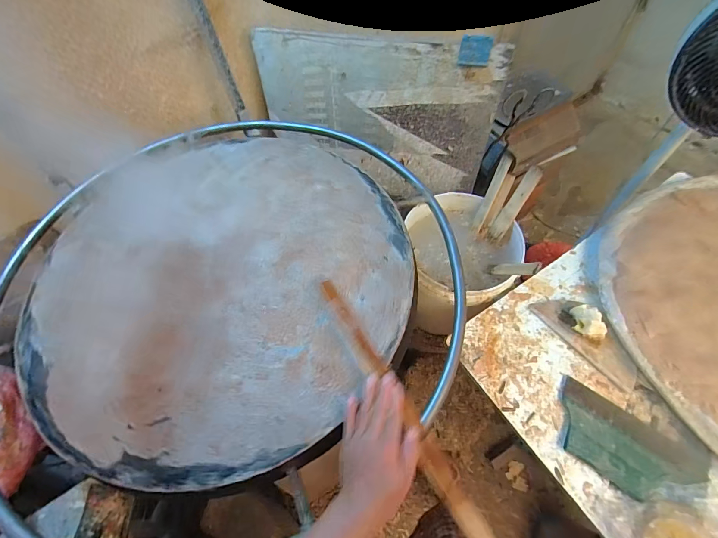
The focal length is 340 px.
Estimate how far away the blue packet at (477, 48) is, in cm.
74.9
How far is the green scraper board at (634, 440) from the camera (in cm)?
57.4
